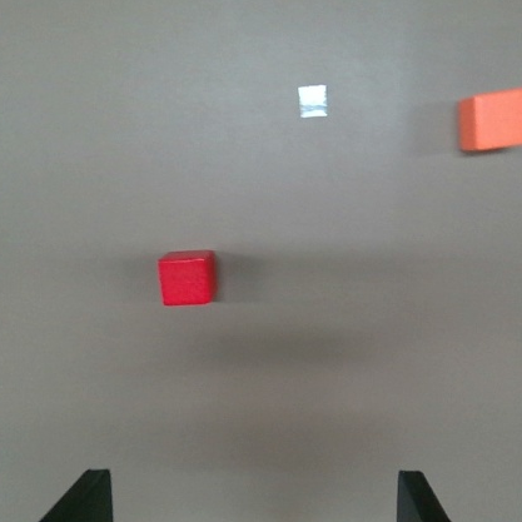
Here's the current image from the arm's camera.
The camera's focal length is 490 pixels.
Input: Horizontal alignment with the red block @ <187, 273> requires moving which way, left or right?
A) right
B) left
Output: B)
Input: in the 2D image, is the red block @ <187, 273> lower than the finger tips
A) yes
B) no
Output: B)
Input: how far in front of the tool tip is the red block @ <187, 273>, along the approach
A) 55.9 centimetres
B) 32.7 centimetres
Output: B)
